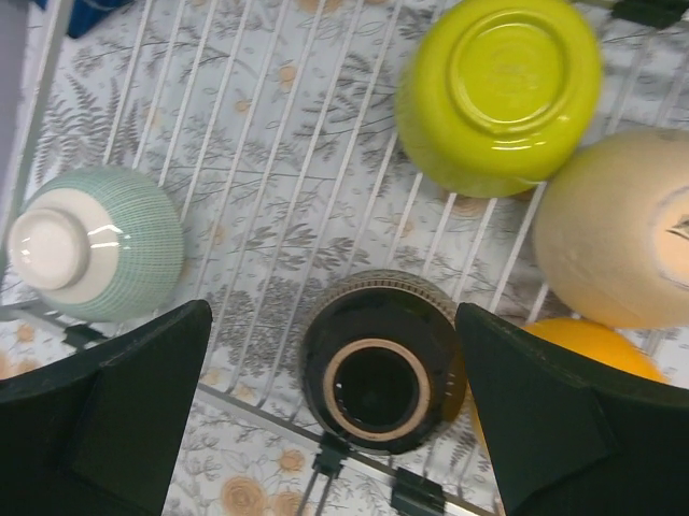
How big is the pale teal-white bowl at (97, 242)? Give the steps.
True size ≈ 10.3 cm
Opposite edges: (41, 187), (164, 301)
Size in pixels = √((164 - 41)² + (301 - 187)²) = 168 px
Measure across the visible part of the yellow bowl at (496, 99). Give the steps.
True size ≈ 10.1 cm
Opposite edges: (396, 98), (596, 98)
Size in pixels = 596 - 396 = 200 px
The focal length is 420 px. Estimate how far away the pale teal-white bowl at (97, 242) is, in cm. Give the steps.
Depth = focal length · true size / size in pixels = 420 · 10.3 / 168 = 25.8 cm
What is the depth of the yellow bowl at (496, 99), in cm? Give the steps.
Depth = focal length · true size / size in pixels = 420 · 10.1 / 200 = 21.2 cm
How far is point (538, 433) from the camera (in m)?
0.090
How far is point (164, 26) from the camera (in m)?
0.328
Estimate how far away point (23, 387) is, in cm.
7.5
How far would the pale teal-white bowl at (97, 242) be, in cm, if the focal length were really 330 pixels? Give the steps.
Depth = focal length · true size / size in pixels = 330 · 10.3 / 168 = 20.2 cm
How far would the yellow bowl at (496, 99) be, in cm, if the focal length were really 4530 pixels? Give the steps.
Depth = focal length · true size / size in pixels = 4530 · 10.1 / 200 = 228.8 cm
